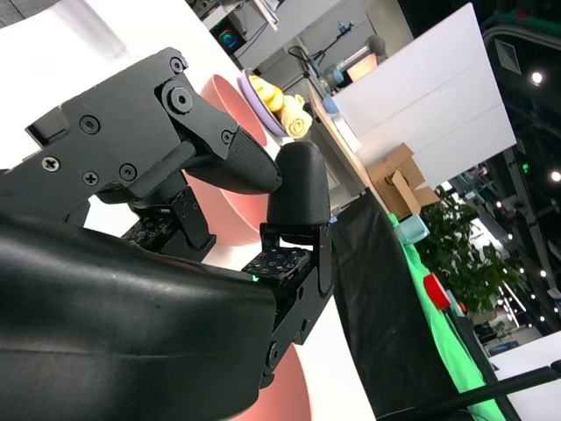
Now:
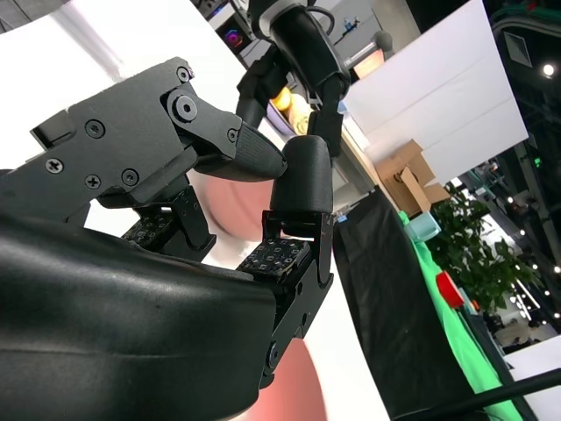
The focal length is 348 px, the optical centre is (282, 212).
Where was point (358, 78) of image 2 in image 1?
[351, 81]
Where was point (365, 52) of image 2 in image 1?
[359, 55]
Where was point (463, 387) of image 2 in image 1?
[447, 386]
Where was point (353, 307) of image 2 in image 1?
[342, 308]
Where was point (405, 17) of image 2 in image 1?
[398, 22]
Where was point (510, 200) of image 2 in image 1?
[499, 204]
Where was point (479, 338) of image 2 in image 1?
[465, 339]
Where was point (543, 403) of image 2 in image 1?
[525, 403]
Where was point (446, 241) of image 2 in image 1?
[435, 244]
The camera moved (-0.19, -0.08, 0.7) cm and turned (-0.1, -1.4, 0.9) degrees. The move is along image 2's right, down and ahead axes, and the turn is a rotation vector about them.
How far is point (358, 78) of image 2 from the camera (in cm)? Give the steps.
In image 1: (351, 81)
Lens distortion: small
With the camera's turn undone = (351, 81) rotated by (0.1, 1.4, -0.9) degrees = (358, 78)
Shift in x = 358 − 358 = 0 px, too small to triangulate
Depth by eye ≈ 241.9 cm
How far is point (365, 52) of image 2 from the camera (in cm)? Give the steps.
In image 1: (359, 55)
Lens distortion: small
With the camera's turn undone = (359, 55) rotated by (0.1, 1.4, -0.9) degrees = (366, 52)
Shift in x = 366 − 365 = 1 px, too small to triangulate
Depth by eye ≈ 236.0 cm
